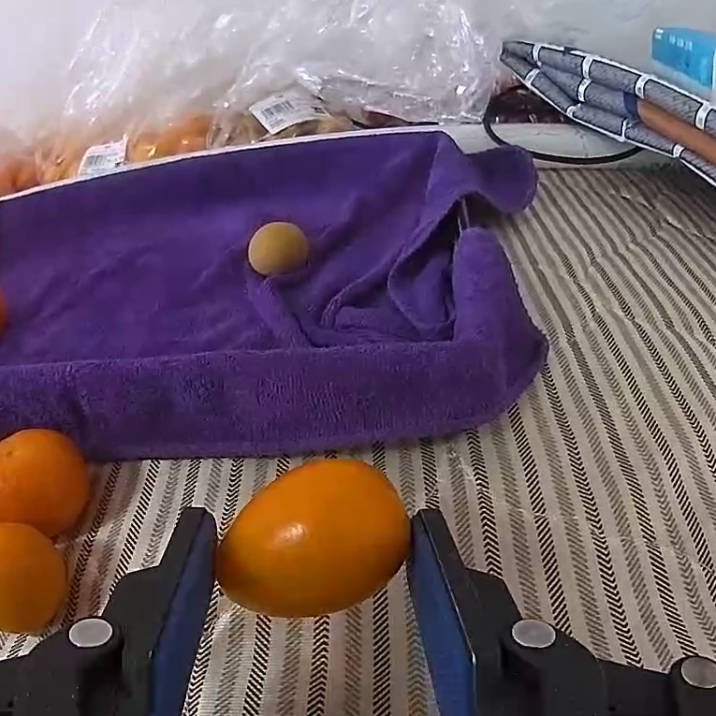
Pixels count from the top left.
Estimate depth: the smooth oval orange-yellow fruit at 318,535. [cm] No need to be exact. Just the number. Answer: 10
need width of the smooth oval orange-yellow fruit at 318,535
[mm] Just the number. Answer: 39
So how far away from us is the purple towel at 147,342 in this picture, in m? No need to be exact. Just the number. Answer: 0.25
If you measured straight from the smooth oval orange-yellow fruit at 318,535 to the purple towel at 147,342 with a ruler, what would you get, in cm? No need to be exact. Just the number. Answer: 17
